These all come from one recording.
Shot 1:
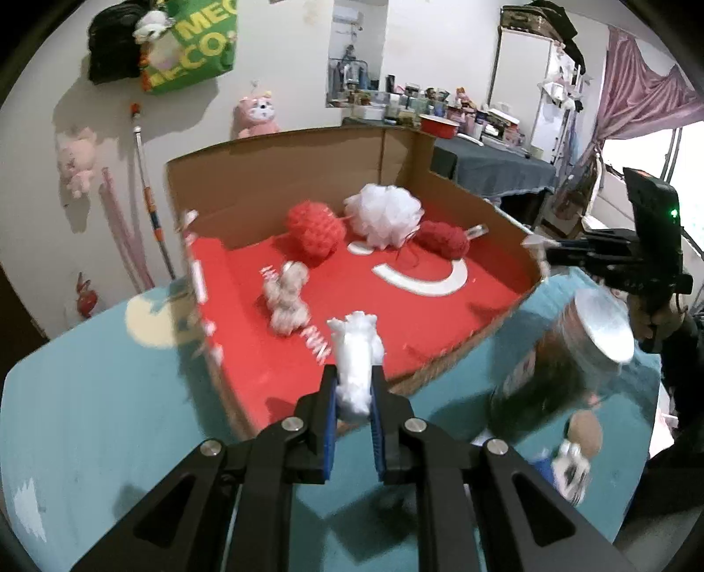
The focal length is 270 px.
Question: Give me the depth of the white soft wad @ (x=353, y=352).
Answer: 4.4 in

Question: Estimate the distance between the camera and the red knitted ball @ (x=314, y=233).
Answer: 10.7 in

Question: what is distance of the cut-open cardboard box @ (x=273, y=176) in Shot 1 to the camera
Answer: 11.0 in

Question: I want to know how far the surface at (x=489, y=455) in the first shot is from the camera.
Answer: 2.4 in

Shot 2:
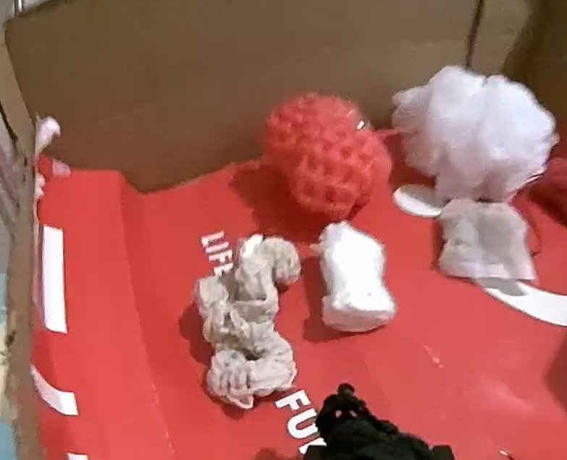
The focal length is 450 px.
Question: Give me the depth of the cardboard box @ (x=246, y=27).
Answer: 8.8 in

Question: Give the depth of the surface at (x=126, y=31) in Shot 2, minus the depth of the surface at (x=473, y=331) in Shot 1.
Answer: -2.0 in

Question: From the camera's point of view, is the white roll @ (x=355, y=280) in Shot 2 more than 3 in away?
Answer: yes

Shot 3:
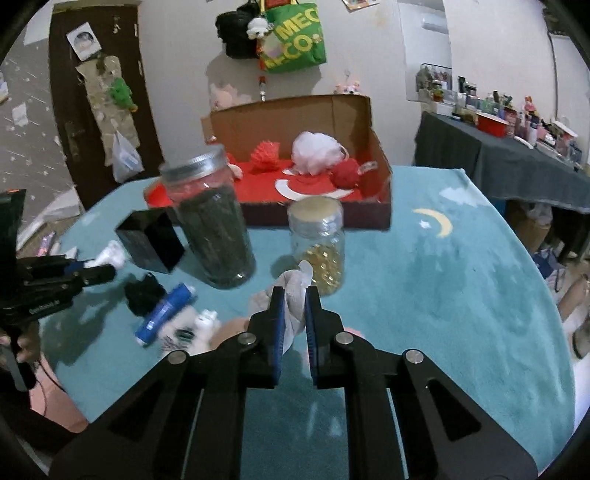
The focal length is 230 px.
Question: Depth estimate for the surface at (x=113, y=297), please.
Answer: 8.2 in

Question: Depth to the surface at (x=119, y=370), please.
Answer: 5.3 in

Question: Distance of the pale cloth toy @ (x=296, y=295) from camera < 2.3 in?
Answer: no

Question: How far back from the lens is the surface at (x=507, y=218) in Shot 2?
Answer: 8.0 in

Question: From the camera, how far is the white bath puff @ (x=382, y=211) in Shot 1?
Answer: 12.1 in

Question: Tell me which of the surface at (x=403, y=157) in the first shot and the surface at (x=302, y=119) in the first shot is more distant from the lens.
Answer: the surface at (x=302, y=119) in the first shot

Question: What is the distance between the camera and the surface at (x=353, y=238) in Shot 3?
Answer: 9.8 in

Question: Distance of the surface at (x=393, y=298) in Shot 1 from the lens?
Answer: 10.8 in

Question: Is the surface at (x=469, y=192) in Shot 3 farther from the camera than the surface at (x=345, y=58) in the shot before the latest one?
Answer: yes

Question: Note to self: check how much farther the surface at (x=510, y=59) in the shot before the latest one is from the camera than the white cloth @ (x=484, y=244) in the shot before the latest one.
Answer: 3.7 in

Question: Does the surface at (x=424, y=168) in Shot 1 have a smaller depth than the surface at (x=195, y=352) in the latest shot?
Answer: no

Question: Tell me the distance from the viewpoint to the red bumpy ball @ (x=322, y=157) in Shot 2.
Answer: 8.0 in

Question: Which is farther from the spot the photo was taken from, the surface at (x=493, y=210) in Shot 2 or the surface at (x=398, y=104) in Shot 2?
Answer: the surface at (x=398, y=104) in Shot 2

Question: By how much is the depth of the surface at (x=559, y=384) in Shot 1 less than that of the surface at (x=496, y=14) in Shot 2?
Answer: 5.5 in

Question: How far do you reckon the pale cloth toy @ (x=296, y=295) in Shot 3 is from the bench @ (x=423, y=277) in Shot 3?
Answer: 5.6 in

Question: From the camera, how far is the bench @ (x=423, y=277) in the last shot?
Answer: 7.4 in

